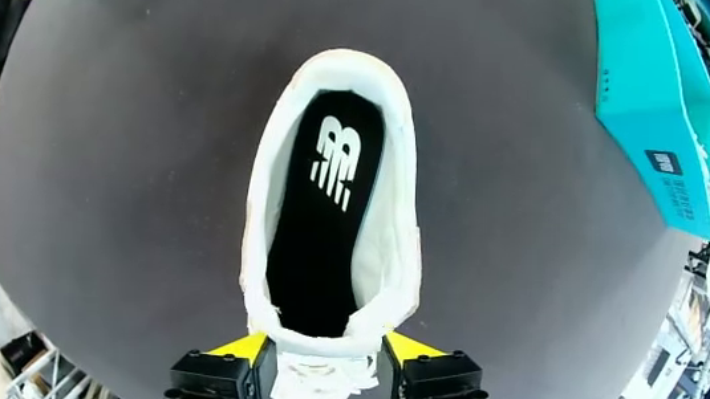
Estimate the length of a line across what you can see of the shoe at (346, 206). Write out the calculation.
Real size ≈ 8.8 cm
Edges: (247, 206), (414, 206)
Size in pixels = 414 - 247 = 167 px
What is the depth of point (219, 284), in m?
0.248
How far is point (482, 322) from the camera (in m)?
0.251
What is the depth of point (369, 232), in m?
0.184
